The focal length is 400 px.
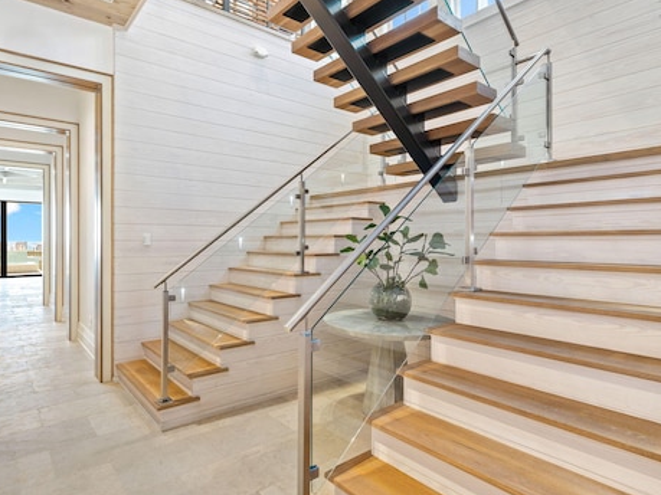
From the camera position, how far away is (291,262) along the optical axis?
11.3 ft

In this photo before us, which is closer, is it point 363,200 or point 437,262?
point 437,262

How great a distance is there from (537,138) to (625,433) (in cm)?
251

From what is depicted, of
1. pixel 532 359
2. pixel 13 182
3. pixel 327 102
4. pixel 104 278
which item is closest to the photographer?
pixel 532 359

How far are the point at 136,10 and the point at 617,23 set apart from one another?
417cm

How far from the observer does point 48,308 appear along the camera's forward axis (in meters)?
6.25

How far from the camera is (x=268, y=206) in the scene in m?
3.96

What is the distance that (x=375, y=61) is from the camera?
286cm

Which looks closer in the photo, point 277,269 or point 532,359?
point 532,359

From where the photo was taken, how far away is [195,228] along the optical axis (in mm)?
3783

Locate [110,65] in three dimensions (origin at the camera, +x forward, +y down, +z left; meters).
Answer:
(3.26, -1.59, 1.93)

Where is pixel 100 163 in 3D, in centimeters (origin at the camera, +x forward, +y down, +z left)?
(327, -74, 204)

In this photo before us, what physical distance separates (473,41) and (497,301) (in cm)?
329

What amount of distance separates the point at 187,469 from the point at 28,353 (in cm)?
304

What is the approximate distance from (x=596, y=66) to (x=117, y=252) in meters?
4.65

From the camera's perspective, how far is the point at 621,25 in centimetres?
387

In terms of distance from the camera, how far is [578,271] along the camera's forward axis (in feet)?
7.23

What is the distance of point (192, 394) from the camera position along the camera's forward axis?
2.70 metres

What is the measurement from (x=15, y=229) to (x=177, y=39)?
12081 millimetres

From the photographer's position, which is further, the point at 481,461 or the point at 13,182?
the point at 13,182

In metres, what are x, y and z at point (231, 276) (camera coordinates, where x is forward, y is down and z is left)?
(3.71, 0.28, 0.97)

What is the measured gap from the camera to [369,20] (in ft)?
8.67

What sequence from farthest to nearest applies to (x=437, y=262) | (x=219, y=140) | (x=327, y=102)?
(x=327, y=102) → (x=219, y=140) → (x=437, y=262)
